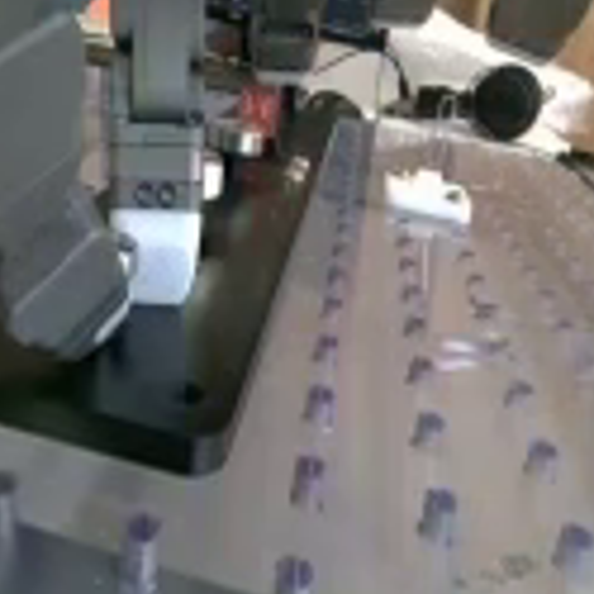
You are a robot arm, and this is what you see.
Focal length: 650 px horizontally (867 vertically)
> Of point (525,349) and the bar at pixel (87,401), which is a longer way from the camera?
point (525,349)
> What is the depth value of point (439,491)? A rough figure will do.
~12 centimeters
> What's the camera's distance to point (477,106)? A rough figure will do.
~109 centimeters
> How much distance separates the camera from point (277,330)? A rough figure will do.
~17 centimeters
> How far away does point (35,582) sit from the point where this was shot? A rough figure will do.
~9 centimeters
